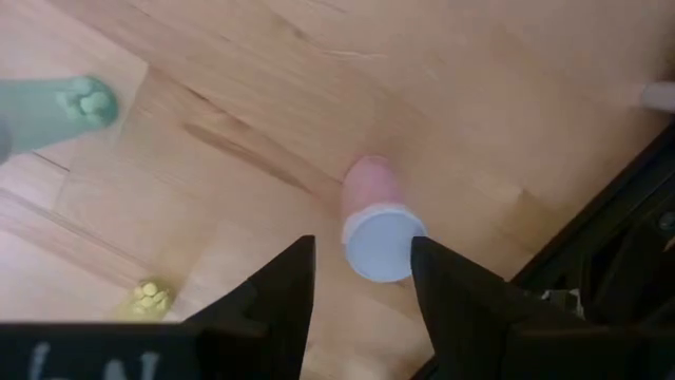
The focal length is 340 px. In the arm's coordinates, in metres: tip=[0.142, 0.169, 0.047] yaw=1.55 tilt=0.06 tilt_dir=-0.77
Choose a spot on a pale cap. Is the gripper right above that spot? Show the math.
Pale cap: pixel (375, 215)
Where the gripper would land: (368, 246)
Gap right in the image ≈ 0.002 m
Gap up in the image ≈ 0.010 m
Image right, in the arm's axes = (cos(yaw), sin(yaw)) = (cos(1.55), sin(1.55)) = (0.021, 1.000)
Image up, in the arm's axes = (-sin(yaw), cos(yaw)) = (-1.000, 0.021)
Move = gap right × image right + gap up × image up = 0.002 × (0.021, 1.000) + 0.010 × (-1.000, 0.021) = (-0.010, 0.002) m
Goal = tip + move = (0.142, 0.169) + (-0.010, 0.002) = (0.132, 0.171) m
Length of the move = √((-0.010)² + 0.002²) = 0.010 m
Lined up (within 0.02 m)? 0.010 < 0.02, so yes
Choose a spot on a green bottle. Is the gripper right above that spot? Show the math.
Green bottle: pixel (47, 111)
Where the gripper would land: (368, 246)
Gap right in the image ≈ -0.114 m
Gap up in the image ≈ 0.039 m
Image right, in the arm's axes = (cos(yaw), sin(yaw)) = (cos(1.55), sin(1.55)) = (0.021, 1.000)
Image up, in the arm's axes = (-sin(yaw), cos(yaw)) = (-1.000, 0.021)
Move = gap right × image right + gap up × image up = -0.114 × (0.021, 1.000) + 0.039 × (-1.000, 0.021) = (-0.041, -0.113) m
Goal = tip + move = (0.142, 0.169) + (-0.041, -0.113) = (0.101, 0.056) m
Length of the move = √((-0.041)² + (-0.113)²) = 0.120 m
Lined up (within 0.02 m)? 0.120 ≥ 0.02, so no
